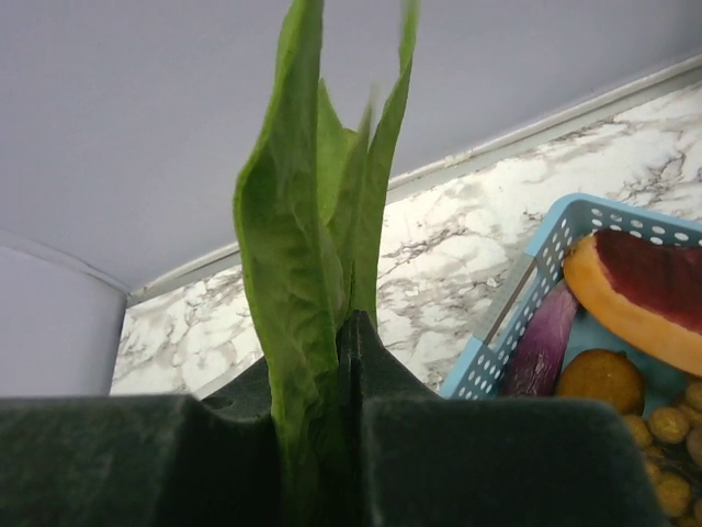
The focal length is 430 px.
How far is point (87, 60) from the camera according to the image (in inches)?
15.76

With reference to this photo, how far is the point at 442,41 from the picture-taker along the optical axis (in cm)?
41.2

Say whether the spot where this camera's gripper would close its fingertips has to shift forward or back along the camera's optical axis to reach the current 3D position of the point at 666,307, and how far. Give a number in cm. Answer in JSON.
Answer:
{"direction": "forward", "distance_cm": 14.1}

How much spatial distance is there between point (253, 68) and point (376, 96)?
0.127 metres

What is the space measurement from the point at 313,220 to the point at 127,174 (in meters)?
0.542

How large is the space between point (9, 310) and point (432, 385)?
59.0 cm

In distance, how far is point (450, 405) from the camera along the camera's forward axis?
3.4cm

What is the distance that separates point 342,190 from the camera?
4.51 inches

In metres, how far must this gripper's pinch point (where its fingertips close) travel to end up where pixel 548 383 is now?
0.263

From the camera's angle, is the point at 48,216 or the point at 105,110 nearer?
the point at 105,110

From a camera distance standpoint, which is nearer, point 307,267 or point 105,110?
point 307,267

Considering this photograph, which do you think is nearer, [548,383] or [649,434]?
[649,434]

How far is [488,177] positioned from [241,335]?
370 mm

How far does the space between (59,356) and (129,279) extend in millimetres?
160

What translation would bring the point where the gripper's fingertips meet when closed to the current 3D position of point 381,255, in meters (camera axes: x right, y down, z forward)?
(0.041, -0.031, 0.370)

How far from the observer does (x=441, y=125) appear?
50.2 cm

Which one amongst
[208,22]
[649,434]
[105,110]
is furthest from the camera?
[105,110]

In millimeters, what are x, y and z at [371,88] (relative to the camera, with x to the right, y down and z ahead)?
(19, -185, 451)

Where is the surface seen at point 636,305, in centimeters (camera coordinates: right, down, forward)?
(20.6, 2.9, 31.0)

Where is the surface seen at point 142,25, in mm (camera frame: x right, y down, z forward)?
(-186, -211, 377)

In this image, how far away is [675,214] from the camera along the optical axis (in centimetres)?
38.2

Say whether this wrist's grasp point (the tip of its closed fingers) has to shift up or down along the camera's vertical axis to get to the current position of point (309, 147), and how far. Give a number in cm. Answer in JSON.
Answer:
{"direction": "up", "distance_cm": 3.8}

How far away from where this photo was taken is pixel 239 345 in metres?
0.569

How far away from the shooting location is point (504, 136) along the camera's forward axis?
506 mm

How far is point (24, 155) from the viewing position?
0.492 metres

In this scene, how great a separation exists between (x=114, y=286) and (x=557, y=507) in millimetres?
834

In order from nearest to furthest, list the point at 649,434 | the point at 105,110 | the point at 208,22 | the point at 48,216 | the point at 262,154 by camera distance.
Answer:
the point at 262,154
the point at 649,434
the point at 208,22
the point at 105,110
the point at 48,216
